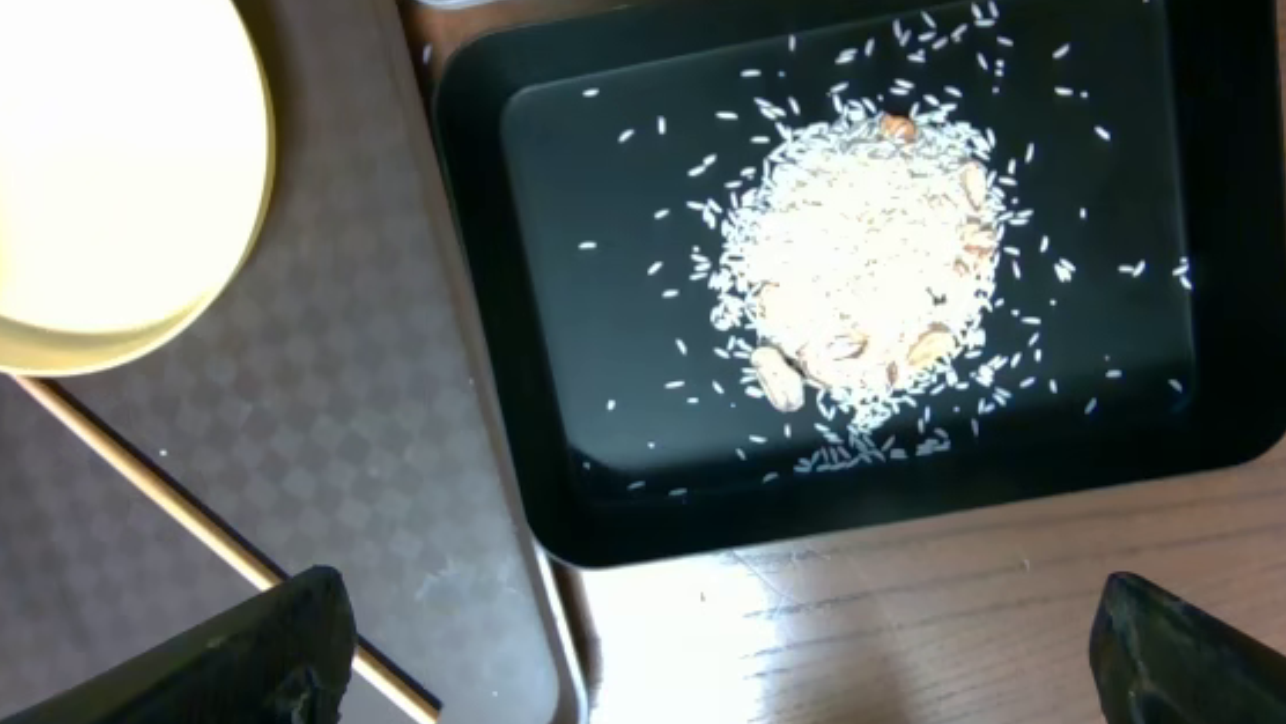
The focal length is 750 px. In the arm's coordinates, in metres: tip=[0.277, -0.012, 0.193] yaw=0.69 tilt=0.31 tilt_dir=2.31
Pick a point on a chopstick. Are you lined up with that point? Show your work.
Chopstick: pixel (248, 563)
Spot straight below the gripper: (723, 391)
Gap right in the picture: about -0.198 m
Gap up in the picture: about -0.075 m
Picture right, in the arm's axes = (cos(yaw), sin(yaw)) = (cos(0.69), sin(0.69)) = (0.771, 0.637)
Picture up, in the arm's axes = (-sin(yaw), cos(yaw)) = (-0.637, 0.771)
Move = gap right * picture right + gap up * picture up = -0.198 * (0.771, 0.637) + (-0.075) * (-0.637, 0.771) = (-0.105, -0.184) m
New position = tip + move = (0.277, -0.012) + (-0.105, -0.184) = (0.172, -0.196) m
Length of the move = sqrt((-0.105)^2 + (-0.184)^2) = 0.212 m
Lined up (within 0.02 m)? 0.212 >= 0.02, so no
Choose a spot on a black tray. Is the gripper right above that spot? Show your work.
Black tray: pixel (1173, 188)
Spot straight below the gripper: (723, 391)
Gap right in the picture: about 0.169 m
Gap up in the picture: about 0.079 m
Picture right, in the arm's axes = (cos(yaw), sin(yaw)) = (cos(0.69), sin(0.69)) = (0.771, 0.637)
Picture up, in the arm's axes = (-sin(yaw), cos(yaw)) = (-0.637, 0.771)
Move = gap right * picture right + gap up * picture up = 0.169 * (0.771, 0.637) + 0.079 * (-0.637, 0.771) = (0.080, 0.169) m
New position = tip + move = (0.277, -0.012) + (0.080, 0.169) = (0.357, 0.157) m
Length of the move = sqrt(0.080^2 + 0.169^2) = 0.187 m
Lined up (within 0.02 m)? 0.187 >= 0.02, so no
